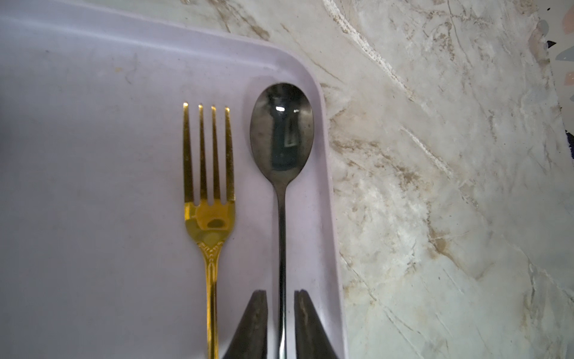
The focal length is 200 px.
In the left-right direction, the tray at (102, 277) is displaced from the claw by 0.083 m to the left.
